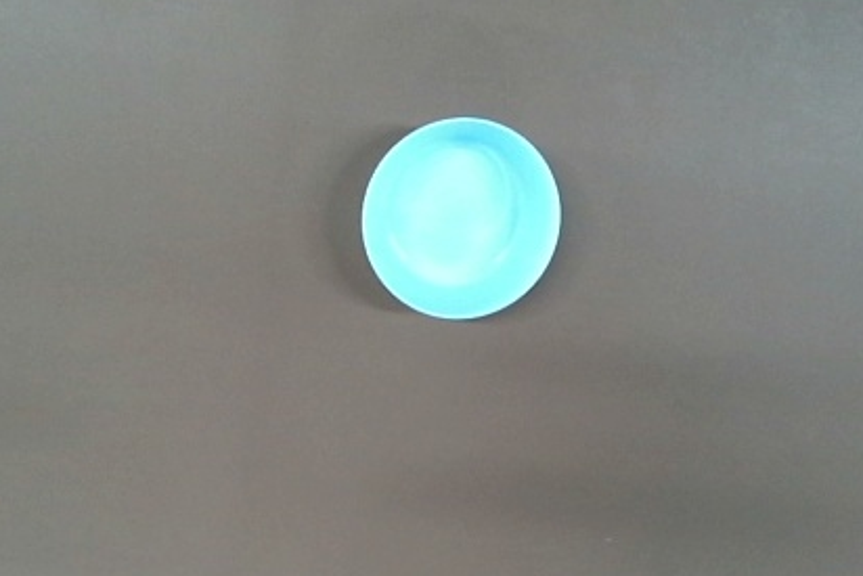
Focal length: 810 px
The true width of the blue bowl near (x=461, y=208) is 12.1 centimeters.
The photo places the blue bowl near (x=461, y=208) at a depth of 52.4 centimeters.
